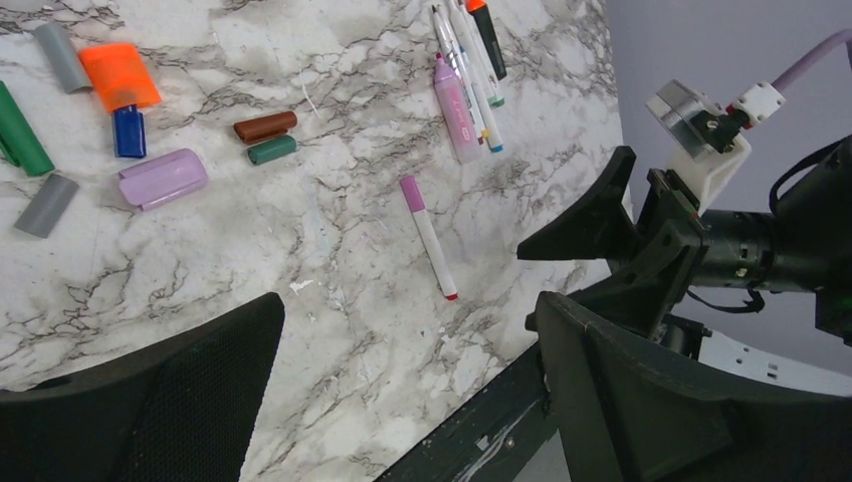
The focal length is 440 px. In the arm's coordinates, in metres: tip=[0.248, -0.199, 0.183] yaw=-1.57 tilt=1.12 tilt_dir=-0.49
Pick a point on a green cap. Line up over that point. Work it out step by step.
Green cap: pixel (276, 148)
Going straight down, the gripper lands at: (221, 284)
Gap right in the picture ~ 0.030 m
Gap up in the picture ~ 0.089 m
Picture right, in the arm's axes = (cos(yaw), sin(yaw)) = (cos(-1.57), sin(-1.57)) = (0.001, -1.000)
Picture up, in the arm's axes = (-sin(yaw), cos(yaw)) = (1.000, 0.001)
Move = gap right * picture right + gap up * picture up = 0.030 * (0.001, -1.000) + 0.089 * (1.000, 0.001) = (0.089, -0.030) m
Goal = tip + move = (0.248, -0.199) + (0.089, -0.030) = (0.337, -0.229) m
Distance to move = sqrt(0.089**2 + (-0.030)**2) = 0.094 m
Lined up to begin with (within 0.02 m)? 0.094 >= 0.02, so no
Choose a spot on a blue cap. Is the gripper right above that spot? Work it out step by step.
Blue cap: pixel (129, 123)
Going straight down, the gripper lands at: (221, 284)
Gap right in the picture ~ -0.053 m
Gap up in the picture ~ 0.087 m
Picture right, in the arm's axes = (cos(yaw), sin(yaw)) = (cos(-1.57), sin(-1.57)) = (0.001, -1.000)
Picture up, in the arm's axes = (-sin(yaw), cos(yaw)) = (1.000, 0.001)
Move = gap right * picture right + gap up * picture up = -0.053 * (0.001, -1.000) + 0.087 * (1.000, 0.001) = (0.087, 0.053) m
Goal = tip + move = (0.248, -0.199) + (0.087, 0.053) = (0.335, -0.146) m
Distance to move = sqrt(0.087**2 + 0.053**2) = 0.102 m
Lined up (within 0.02 m)? 0.102 >= 0.02, so no
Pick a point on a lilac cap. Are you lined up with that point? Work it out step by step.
Lilac cap: pixel (161, 180)
Going straight down, the gripper lands at: (221, 284)
Gap right in the picture ~ -0.038 m
Gap up in the picture ~ 0.058 m
Picture right, in the arm's axes = (cos(yaw), sin(yaw)) = (cos(-1.57), sin(-1.57)) = (0.001, -1.000)
Picture up, in the arm's axes = (-sin(yaw), cos(yaw)) = (1.000, 0.001)
Move = gap right * picture right + gap up * picture up = -0.038 * (0.001, -1.000) + 0.058 * (1.000, 0.001) = (0.058, 0.038) m
Goal = tip + move = (0.248, -0.199) + (0.058, 0.038) = (0.306, -0.161) m
Distance to move = sqrt(0.058**2 + 0.038**2) = 0.069 m
Lined up (within 0.02 m)? 0.069 >= 0.02, so no
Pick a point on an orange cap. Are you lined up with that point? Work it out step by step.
Orange cap: pixel (114, 65)
Going straight down, the gripper lands at: (221, 284)
Gap right in the picture ~ -0.061 m
Gap up in the picture ~ 0.114 m
Picture right, in the arm's axes = (cos(yaw), sin(yaw)) = (cos(-1.57), sin(-1.57)) = (0.001, -1.000)
Picture up, in the arm's axes = (-sin(yaw), cos(yaw)) = (1.000, 0.001)
Move = gap right * picture right + gap up * picture up = -0.061 * (0.001, -1.000) + 0.114 * (1.000, 0.001) = (0.114, 0.061) m
Goal = tip + move = (0.248, -0.199) + (0.114, 0.061) = (0.362, -0.138) m
Distance to move = sqrt(0.114**2 + 0.061**2) = 0.129 m
Lined up (within 0.02 m)? 0.129 >= 0.02, so no
